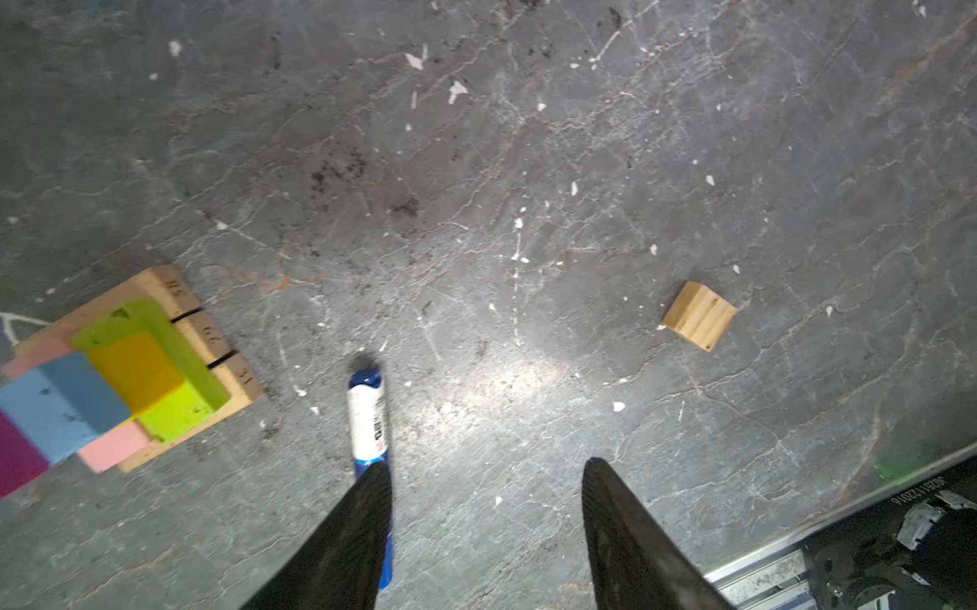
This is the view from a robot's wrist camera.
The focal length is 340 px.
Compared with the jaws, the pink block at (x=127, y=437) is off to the left.
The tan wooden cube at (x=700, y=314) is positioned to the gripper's right.
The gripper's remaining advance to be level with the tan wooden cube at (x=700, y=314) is 11.4 centimetres.
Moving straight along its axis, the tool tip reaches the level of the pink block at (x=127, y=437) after 5.6 centimetres.
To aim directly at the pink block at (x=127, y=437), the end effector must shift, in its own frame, down.
